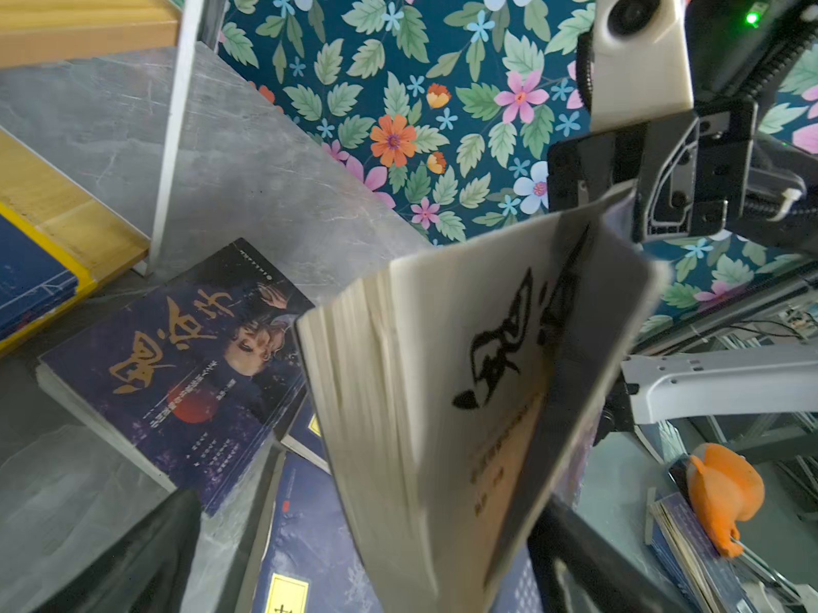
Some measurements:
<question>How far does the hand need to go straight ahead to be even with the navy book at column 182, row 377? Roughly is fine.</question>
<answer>16 cm.</answer>
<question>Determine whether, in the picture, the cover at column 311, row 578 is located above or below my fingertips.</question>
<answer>Below.</answer>
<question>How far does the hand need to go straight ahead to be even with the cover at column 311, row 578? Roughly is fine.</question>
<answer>8 cm.</answer>
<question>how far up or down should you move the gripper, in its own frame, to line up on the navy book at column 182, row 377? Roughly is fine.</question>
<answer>8 cm down.</answer>
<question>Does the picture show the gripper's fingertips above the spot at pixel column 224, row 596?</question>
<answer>Yes.</answer>
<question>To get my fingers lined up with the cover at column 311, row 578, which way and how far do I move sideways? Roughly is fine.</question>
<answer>4 cm left.</answer>
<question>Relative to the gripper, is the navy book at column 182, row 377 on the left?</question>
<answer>Yes.</answer>
